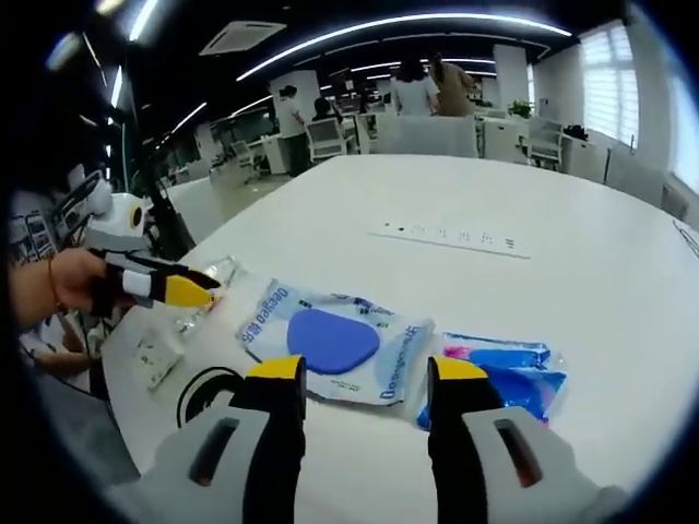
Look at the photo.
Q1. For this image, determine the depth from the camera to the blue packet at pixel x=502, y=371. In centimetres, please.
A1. I'd estimate 15.8cm.

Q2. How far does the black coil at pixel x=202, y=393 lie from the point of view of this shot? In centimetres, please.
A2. About 19.1cm.

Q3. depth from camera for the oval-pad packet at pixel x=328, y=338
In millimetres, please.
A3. The oval-pad packet at pixel x=328, y=338 sits about 241mm away.

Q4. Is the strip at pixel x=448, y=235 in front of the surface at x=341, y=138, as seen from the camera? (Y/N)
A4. Y

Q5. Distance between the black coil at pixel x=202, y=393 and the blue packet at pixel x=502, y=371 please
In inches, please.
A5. It comes to 12.8in.

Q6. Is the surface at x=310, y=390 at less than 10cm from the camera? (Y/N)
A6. N

